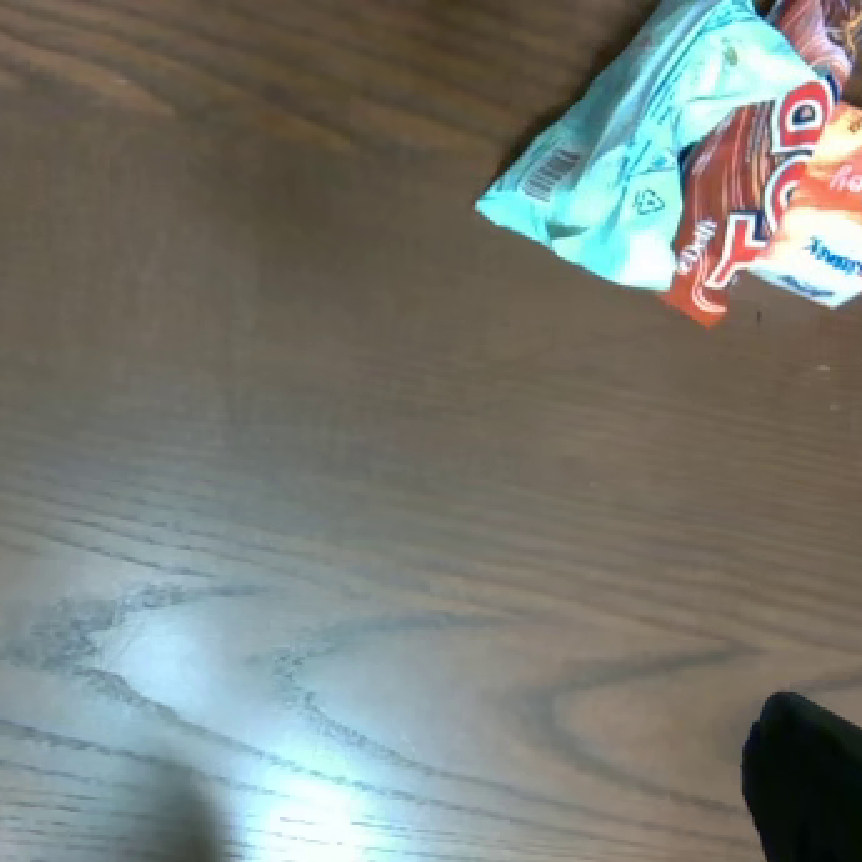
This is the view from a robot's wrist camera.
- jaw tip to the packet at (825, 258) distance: 30.6 cm.
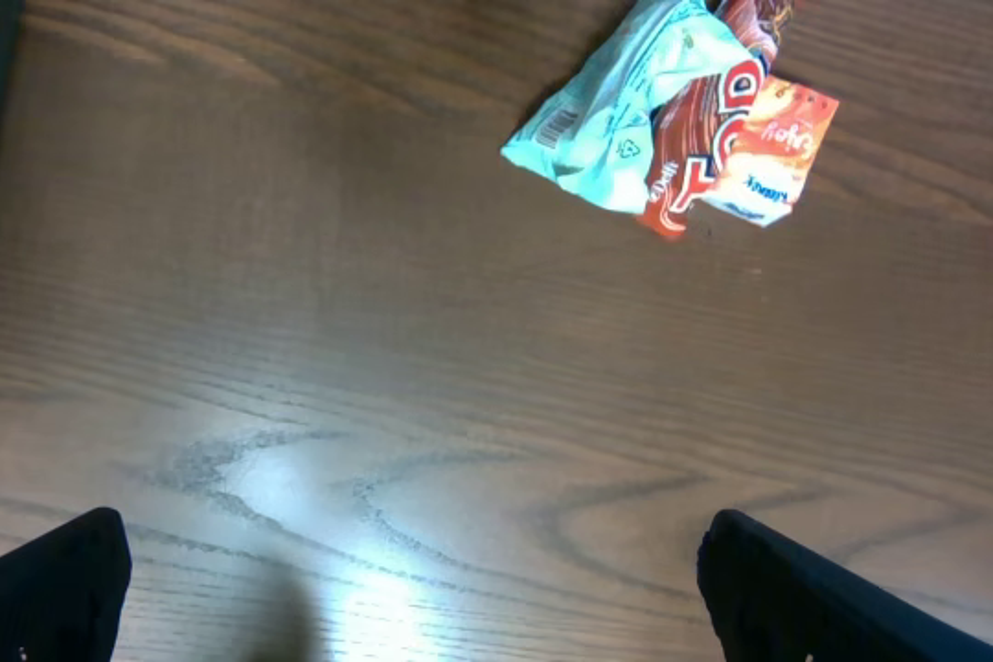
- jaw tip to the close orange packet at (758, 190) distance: 30.7 cm.
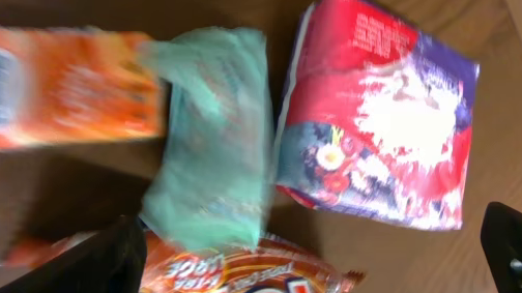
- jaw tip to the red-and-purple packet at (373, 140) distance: 10.4 cm.
